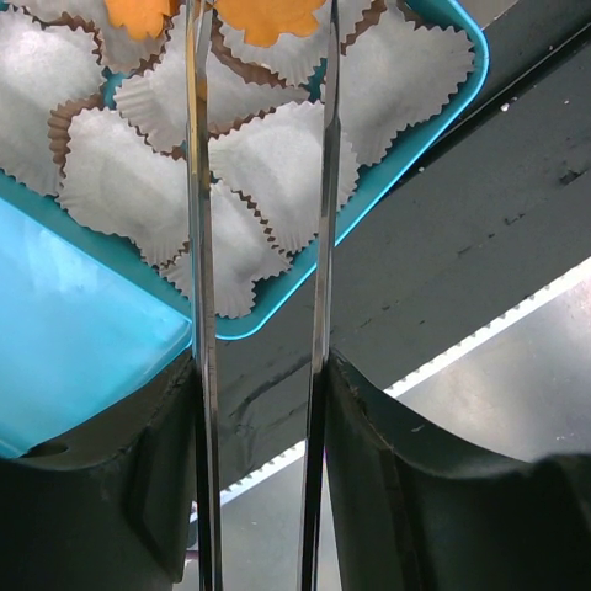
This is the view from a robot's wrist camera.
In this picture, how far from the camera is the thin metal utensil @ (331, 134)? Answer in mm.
241 mm
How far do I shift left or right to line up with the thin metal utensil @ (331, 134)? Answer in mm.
35 mm to the right
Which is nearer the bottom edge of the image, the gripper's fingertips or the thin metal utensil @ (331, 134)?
the gripper's fingertips
